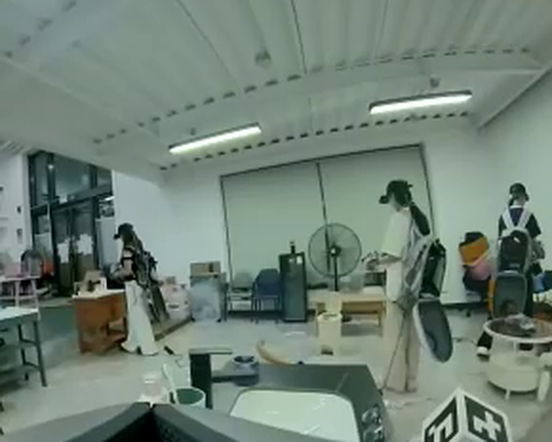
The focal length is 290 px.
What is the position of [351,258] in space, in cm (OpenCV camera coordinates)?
(115.4, 54.3, 464.7)

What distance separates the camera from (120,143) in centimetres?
363.8

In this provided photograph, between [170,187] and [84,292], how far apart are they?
2609mm

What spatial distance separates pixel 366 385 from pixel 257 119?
11.558ft

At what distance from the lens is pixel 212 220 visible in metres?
4.971

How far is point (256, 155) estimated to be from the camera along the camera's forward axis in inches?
197.09

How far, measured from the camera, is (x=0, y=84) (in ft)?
5.040

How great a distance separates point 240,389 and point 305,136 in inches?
183.38

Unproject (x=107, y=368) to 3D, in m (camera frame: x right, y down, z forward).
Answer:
(-1.647, 1.553, 2.370)

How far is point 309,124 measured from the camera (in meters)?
4.500

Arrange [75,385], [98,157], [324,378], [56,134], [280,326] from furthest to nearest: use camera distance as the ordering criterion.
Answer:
[280,326]
[98,157]
[56,134]
[75,385]
[324,378]

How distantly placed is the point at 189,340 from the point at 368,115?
13.307 ft

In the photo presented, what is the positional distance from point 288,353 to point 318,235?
2125mm

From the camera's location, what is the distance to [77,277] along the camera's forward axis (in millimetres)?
4526

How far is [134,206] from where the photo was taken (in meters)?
5.009

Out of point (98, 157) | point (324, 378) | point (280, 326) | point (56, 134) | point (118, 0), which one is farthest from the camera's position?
point (280, 326)

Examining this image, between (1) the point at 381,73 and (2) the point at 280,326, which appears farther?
(2) the point at 280,326

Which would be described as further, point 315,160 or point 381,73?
point 315,160

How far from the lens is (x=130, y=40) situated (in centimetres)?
197.0

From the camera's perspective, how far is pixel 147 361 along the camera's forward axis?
8.823 feet

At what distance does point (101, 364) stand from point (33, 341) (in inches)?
33.14

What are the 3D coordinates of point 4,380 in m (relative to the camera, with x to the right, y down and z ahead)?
(-2.387, 1.490, 1.581)

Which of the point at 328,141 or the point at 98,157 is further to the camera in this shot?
the point at 328,141
